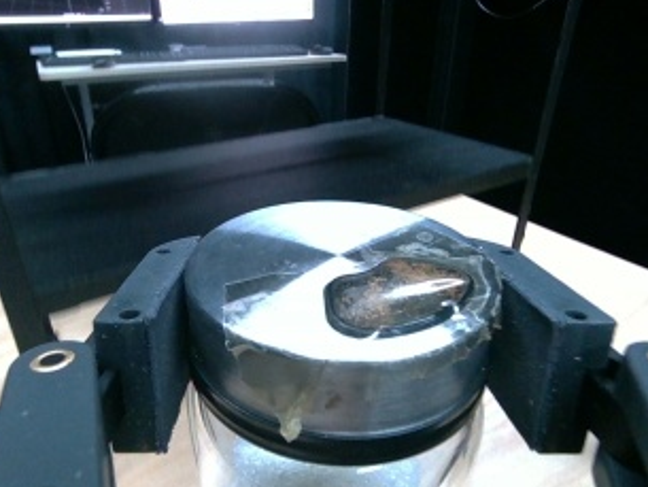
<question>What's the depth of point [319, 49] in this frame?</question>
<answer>It's about 159.1 cm away.</answer>
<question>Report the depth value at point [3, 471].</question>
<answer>Somewhere near 4.5 cm.</answer>
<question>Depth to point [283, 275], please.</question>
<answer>It's roughly 8.1 cm from the lens.</answer>
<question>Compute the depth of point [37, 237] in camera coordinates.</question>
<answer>I'd say 22.8 cm.</answer>
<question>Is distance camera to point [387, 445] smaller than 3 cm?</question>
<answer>no</answer>
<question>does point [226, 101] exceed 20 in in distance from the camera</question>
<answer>yes</answer>
